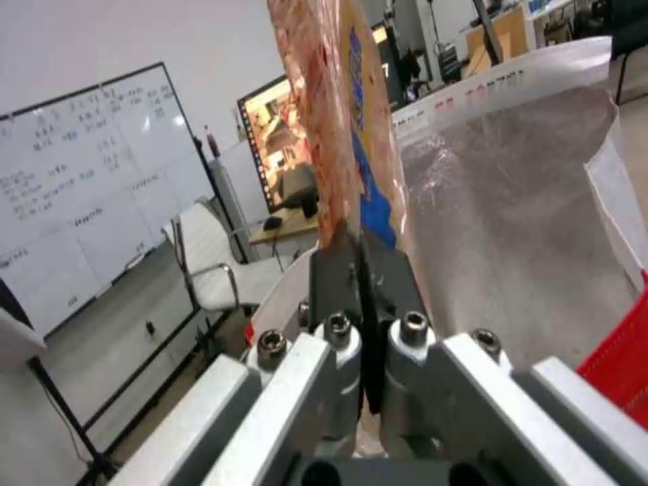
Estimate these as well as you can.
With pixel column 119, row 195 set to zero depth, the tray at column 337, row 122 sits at -2.31m.
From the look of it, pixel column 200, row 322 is 2.95m from the camera.
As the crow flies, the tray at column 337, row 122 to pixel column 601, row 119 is 0.23m.
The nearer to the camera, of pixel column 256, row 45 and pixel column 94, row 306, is pixel column 94, row 306.
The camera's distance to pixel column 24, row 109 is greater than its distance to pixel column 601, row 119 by 1.80m.
